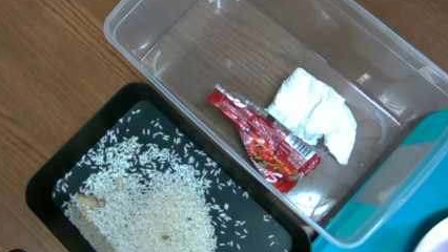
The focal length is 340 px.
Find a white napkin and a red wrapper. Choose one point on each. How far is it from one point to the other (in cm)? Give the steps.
White napkin: pixel (307, 107), depth: about 37.2 cm
Red wrapper: pixel (286, 159), depth: about 36.2 cm
Difference across the image: about 6.1 cm
Depth difference = 37.2 - 36.2 = 1.0 cm
Total distance = sqrt(difference across the image^2 + depth difference^2) = sqrt(6.1^2 + 1.0^2) = 6.2 cm
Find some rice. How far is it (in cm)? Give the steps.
Pixel: (146, 226)
Edges: (98, 251), (192, 167)
Apparent size = sqrt((192 - 98)^2 + (251 - 167)^2) = 126 px
Real size: about 14.7 cm
Depth = focal length * real size / apparent size = 340 * 14.7 / 126 = 39.7 cm
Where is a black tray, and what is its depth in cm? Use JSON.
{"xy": [137, 93], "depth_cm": 41.5}
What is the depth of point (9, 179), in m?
0.420
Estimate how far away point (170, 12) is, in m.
0.405
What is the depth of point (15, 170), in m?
0.421
